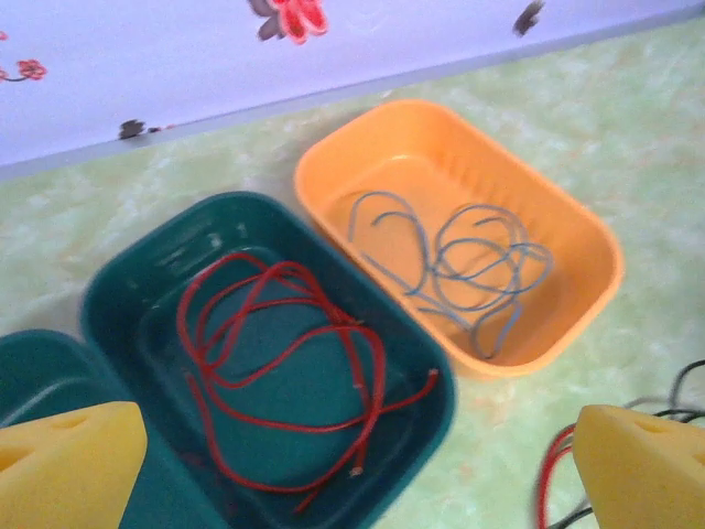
**Estimate from the photo: is the orange tray at column 573, row 237 more than 220 mm from the gripper's fingertips in a straight line? Return a boolean.**
true

**From the camera's view, compared with the teal tray at column 259, row 215, is the orange tray at column 573, row 237 right or left?**
right

**i'm wondering: would 100 mm forward leave the fingertips short of the teal tray at column 259, row 215? Return a boolean.**
true

